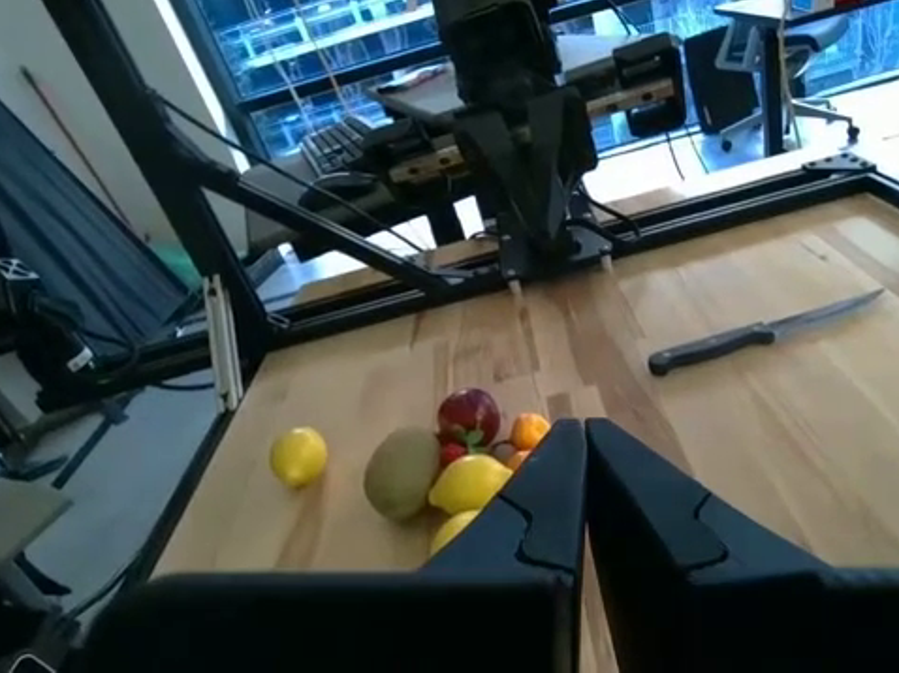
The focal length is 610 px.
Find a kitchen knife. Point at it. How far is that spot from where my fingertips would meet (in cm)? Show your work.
Where the fingertips would meet: at (591, 437), depth ≈ 10.9 cm
Kitchen knife: at (768, 333), depth ≈ 49.9 cm
Ahead = object depth - fingertip depth = 49.9 - 10.9 = 39.0 cm
Right of the fingertips ≈ 18.3 cm
Down from the fingertips ≈ -1.8 cm
Total distance = √(ahead² + right² + down²) = √(39.0² + 18.3² + (-1.8)²) = 43.1 cm
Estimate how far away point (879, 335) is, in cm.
47.4
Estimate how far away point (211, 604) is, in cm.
3.4
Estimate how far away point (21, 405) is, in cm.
255.7
